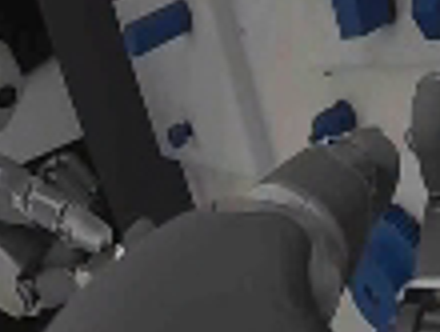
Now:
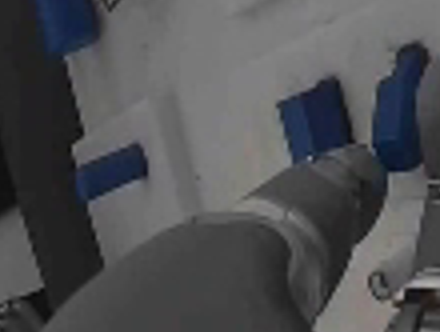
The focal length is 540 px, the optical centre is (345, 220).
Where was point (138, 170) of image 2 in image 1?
[182, 24]
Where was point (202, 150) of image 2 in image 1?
[245, 5]
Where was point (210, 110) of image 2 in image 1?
out of view
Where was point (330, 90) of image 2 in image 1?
out of view
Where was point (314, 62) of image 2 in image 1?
out of view
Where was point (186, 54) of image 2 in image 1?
out of view
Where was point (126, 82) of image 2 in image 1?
out of view
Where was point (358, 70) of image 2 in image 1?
out of view
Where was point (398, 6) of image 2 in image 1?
out of view
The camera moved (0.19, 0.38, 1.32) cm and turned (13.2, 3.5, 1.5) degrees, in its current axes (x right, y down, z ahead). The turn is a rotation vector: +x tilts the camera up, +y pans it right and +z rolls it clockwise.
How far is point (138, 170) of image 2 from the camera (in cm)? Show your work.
Same point in image 1: (182, 24)
Lens distortion: too large to triangulate
Depth ≈ 26.5 cm
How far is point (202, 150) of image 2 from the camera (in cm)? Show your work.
Same point in image 1: (245, 5)
Lens distortion: too large to triangulate
Depth ≈ 25.0 cm
